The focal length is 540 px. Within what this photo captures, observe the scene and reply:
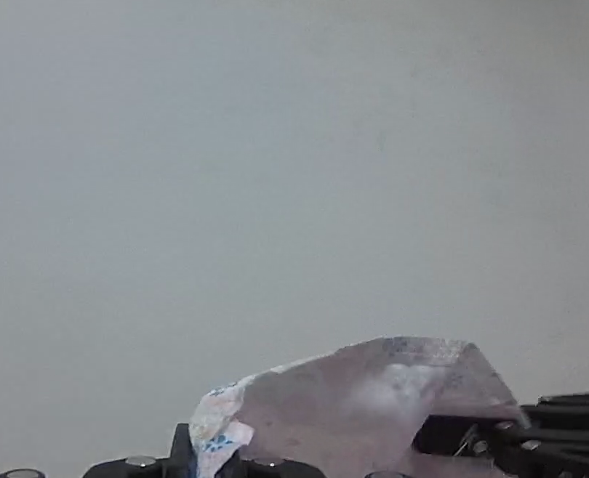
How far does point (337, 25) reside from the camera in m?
1.116

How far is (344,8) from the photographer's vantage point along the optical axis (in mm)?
1143

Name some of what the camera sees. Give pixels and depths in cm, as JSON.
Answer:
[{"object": "plain white wall", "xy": [213, 139], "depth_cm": 90.7}]

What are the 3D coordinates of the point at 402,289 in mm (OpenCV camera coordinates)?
(198, 88, 982)

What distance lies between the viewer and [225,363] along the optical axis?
2.641ft

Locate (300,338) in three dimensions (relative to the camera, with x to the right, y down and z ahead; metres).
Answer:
(0.011, 0.160, 0.869)

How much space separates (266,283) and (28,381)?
39.7 centimetres

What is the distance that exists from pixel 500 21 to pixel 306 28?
696mm

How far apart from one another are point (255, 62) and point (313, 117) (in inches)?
5.83

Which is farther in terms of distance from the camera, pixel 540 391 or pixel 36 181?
pixel 540 391

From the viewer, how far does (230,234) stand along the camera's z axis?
870mm

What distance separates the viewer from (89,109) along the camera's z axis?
82.6 cm

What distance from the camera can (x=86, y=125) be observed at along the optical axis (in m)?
0.816

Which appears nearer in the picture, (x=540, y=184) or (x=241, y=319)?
(x=241, y=319)

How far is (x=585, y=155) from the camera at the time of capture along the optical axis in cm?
139.0

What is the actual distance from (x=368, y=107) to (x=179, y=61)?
0.384 metres

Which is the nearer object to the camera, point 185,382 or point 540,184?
point 185,382

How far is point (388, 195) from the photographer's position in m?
1.034
